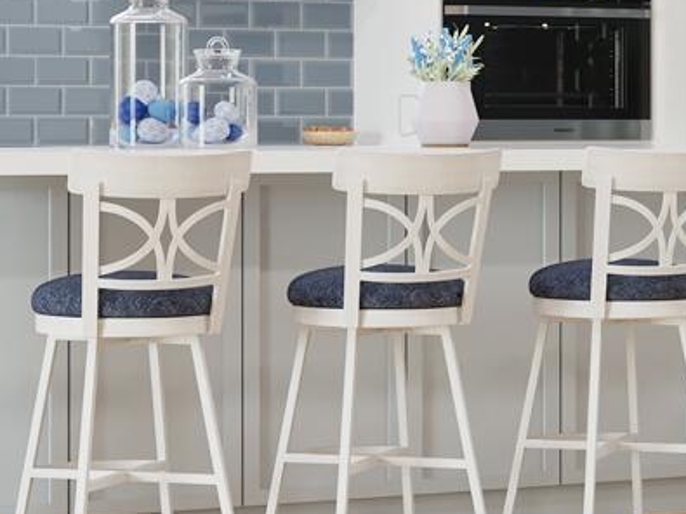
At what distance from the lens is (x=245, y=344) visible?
485 cm

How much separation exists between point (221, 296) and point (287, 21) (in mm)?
2897

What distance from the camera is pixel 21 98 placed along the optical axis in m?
6.67

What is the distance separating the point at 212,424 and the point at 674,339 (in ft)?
5.00

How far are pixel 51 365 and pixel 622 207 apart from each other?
160 cm

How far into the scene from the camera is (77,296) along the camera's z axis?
4.17 m

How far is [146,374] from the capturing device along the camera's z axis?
4.78 m

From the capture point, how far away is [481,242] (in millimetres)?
4379

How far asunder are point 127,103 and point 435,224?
93 cm

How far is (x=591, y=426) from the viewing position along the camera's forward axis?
14.9 ft

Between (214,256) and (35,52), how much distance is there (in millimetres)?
2053

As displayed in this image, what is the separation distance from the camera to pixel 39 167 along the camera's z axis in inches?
172

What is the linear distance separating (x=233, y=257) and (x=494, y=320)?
2.24 ft

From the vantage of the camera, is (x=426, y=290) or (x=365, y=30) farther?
(x=365, y=30)

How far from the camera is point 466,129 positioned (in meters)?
4.98

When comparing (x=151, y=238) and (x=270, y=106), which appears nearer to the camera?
(x=151, y=238)

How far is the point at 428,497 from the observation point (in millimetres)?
5102

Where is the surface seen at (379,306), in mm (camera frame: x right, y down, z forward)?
(73, 99, 4310)

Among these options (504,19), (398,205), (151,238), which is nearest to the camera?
(151,238)

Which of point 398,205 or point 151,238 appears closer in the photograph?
point 151,238

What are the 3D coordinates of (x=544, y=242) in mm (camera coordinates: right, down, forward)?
(479, -35, 5121)

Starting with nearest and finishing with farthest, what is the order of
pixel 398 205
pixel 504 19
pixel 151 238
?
pixel 151 238 < pixel 398 205 < pixel 504 19

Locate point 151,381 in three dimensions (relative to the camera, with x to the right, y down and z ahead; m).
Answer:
(-0.40, 0.26, 4.54)
